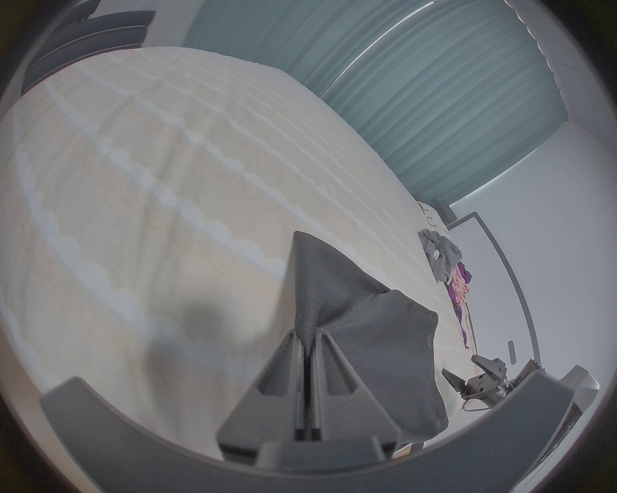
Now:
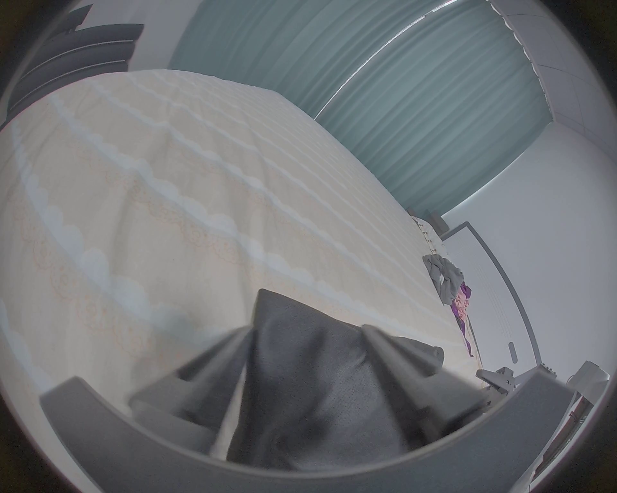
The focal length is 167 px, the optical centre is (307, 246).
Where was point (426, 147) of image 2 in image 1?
[434, 132]
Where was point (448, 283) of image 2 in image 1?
[443, 258]
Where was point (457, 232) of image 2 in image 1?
[464, 222]
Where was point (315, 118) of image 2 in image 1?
[321, 97]
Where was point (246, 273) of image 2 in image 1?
[181, 147]
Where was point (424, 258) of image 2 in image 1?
[420, 232]
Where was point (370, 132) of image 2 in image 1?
[376, 113]
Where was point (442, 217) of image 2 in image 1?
[451, 206]
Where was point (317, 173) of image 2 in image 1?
[294, 123]
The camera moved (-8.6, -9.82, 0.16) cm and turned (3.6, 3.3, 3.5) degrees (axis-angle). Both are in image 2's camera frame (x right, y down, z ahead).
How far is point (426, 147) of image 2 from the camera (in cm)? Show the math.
Match in image 1: (434, 132)
Lens distortion: too large to triangulate
Depth ≈ 114.9 cm
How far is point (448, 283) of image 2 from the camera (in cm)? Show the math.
Match in image 1: (443, 258)
Lens distortion: too large to triangulate
Depth ≈ 53.0 cm
